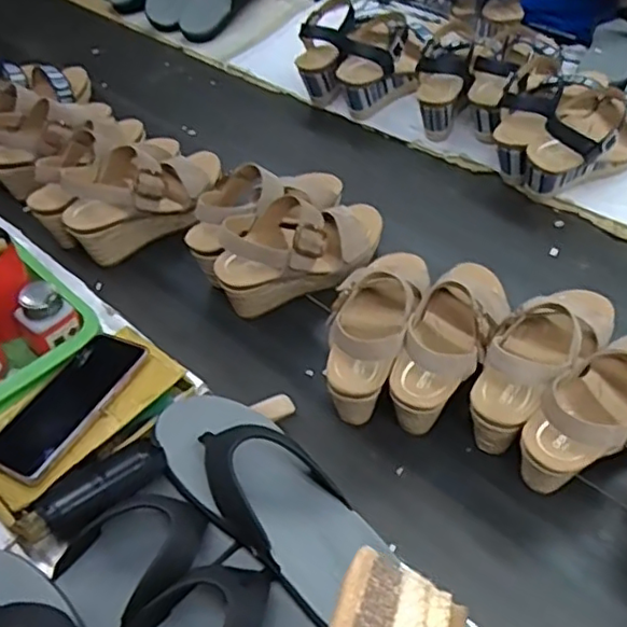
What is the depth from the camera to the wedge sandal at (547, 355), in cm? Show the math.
Opposite edges: (610, 300), (475, 443)
Actual span across the line of sight: about 20.0 cm
Span in pixels = sqrt((610 - 475)^2 + (443 - 300)^2) = 197 px
Focal length: about 660 px
Distance from the camera = focal length * actual span / span in pixels = 660 * 20.0 / 197 = 67.0 cm
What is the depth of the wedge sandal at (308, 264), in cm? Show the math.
Opposite edges: (216, 278), (381, 214)
Actual span across the line of sight: about 20.9 cm
Span in pixels = sqrt((381 - 216)^2 + (278 - 214)^2) = 177 px
Distance from the camera = focal length * actual span / span in pixels = 660 * 20.9 / 177 = 77.9 cm
